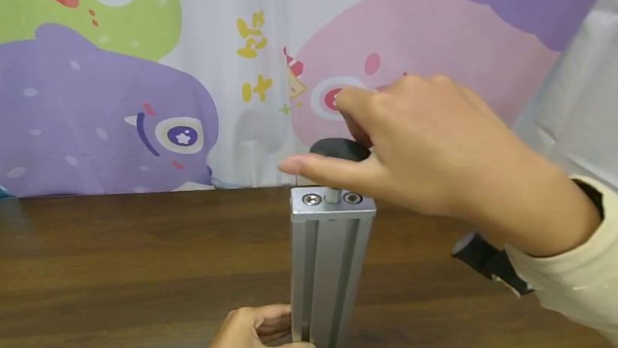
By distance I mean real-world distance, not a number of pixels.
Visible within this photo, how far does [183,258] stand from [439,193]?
1.620 feet

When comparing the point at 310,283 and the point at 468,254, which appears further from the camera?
the point at 310,283

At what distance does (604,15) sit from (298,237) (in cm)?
52.4

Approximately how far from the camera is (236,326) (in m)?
0.377

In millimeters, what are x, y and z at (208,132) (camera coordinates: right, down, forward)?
(-166, -77, 626)

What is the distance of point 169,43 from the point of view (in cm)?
49.0

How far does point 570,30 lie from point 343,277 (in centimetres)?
50.5

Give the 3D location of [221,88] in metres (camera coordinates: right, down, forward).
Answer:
(-0.131, -0.142, 0.564)

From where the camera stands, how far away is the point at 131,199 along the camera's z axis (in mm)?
698

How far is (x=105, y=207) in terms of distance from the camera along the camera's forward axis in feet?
2.225

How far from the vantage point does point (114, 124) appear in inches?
22.94

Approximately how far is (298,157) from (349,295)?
0.185 m

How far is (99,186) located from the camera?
695 mm

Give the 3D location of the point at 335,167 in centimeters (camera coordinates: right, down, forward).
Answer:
(1.5, -0.4, 21.2)

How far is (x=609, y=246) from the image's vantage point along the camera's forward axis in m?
0.171

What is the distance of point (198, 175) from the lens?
68.9 centimetres

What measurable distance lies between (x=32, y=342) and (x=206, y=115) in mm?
401

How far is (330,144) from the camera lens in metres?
0.250

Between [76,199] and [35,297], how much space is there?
0.743 feet
